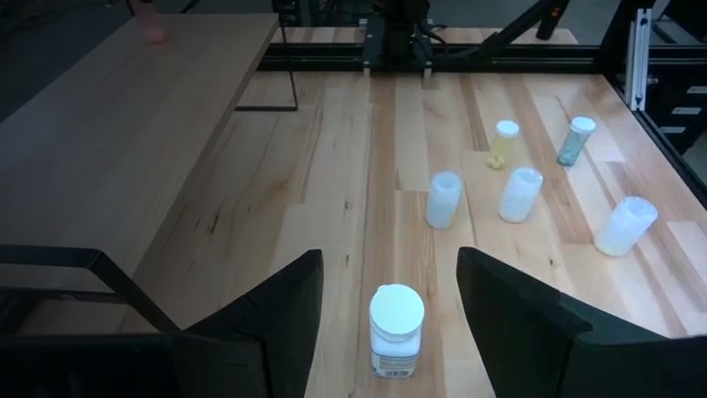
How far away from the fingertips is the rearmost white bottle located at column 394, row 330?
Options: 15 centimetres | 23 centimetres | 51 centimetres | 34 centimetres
15 centimetres
